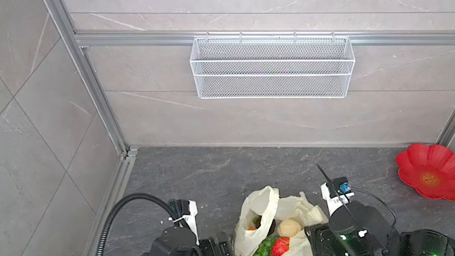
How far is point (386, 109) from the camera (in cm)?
113.5
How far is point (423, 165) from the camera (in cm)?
118.3
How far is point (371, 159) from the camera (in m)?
1.19
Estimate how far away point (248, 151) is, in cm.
122.3
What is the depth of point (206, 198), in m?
1.09
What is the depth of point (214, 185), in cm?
112.1
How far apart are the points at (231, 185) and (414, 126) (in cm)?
69.2
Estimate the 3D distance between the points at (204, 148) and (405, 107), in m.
0.72
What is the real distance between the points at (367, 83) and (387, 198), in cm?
37.6
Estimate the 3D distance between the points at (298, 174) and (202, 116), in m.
0.39
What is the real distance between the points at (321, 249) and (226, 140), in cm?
76.8
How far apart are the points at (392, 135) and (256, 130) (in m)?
0.50
